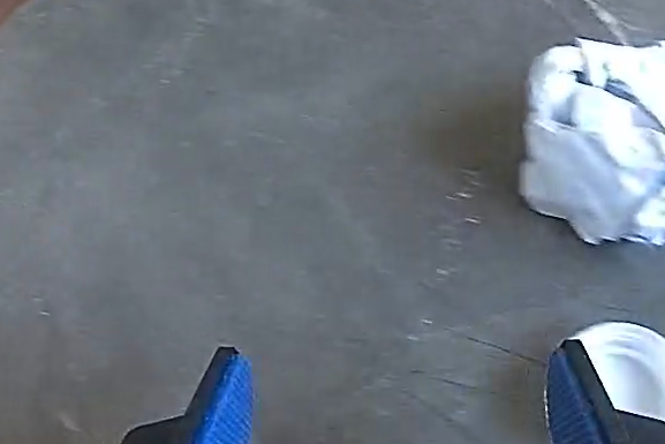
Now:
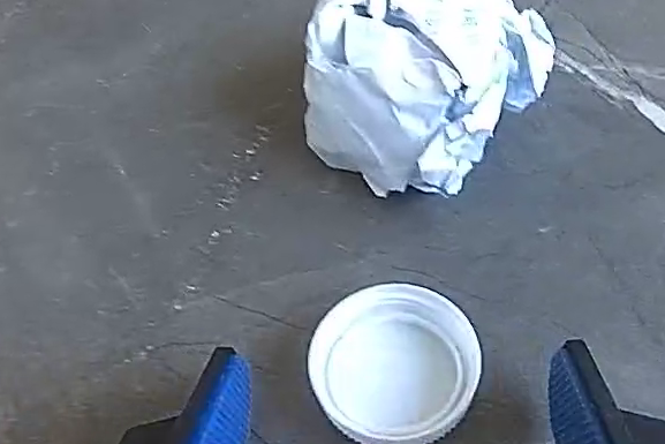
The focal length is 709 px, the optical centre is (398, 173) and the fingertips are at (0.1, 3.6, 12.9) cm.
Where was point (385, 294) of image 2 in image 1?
[608, 331]
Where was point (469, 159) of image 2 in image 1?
out of view
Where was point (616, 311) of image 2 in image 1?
out of view
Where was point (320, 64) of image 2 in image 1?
[547, 123]
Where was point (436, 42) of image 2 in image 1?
[654, 113]
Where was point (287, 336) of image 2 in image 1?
[520, 366]
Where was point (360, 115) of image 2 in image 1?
[584, 173]
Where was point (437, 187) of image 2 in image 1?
[645, 239]
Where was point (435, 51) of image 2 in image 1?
[653, 121]
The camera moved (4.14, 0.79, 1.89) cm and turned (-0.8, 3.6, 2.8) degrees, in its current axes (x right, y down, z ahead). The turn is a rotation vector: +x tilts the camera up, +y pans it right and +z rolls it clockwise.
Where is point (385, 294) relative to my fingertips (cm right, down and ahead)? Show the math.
Match in image 1: (608, 331)
Lens distortion: small
Without the rotation = (608, 331) rotated by (0.8, -3.6, -2.8) degrees = (567, 309)
Shift in x = 567 - 385 = 182 px
Pixels from centre = 567 - 398 = 169 px
Depth = (focal length * move right - pixels from centre * move ahead) / shift = (709 * 4.14 - 169 * 1.89) / 182 = (2935.26 - 319.41) / 182 = 2615.85 / 182 = 14.4 cm
Right of the camera = (x - centre x) * depth / focal length = (385 - 398) * 14.4 / 709 = -0.3 cm
Down from the camera = (y - centre y) * depth / focal length = (294 - 173) * 14.4 / 709 = 2.5 cm
Offset = (right, down, depth) - fingertips = (-0.3, 2.5, 14.4) - (0.1, 3.6, 12.9) = (-0.4, -1.1, 1.5) cm
Between the fingers? no
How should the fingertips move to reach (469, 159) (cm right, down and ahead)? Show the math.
Match in image 1: out of view, so can't triangulate
Depth ≈ 14.7 cm
Right of the camera = (x - centre x) * depth / focal length = (469 - 398) * 14.7 / 709 = 1.5 cm
Down from the camera = (y - centre y) * depth / focal length = (159 - 173) * 14.7 / 709 = -0.3 cm
Offset = (right, down, depth) - fingertips = (1.5, -0.3, 14.7) - (0.1, 3.6, 12.9) = (1.4, -3.9, 1.8) cm
Between the fingers? no
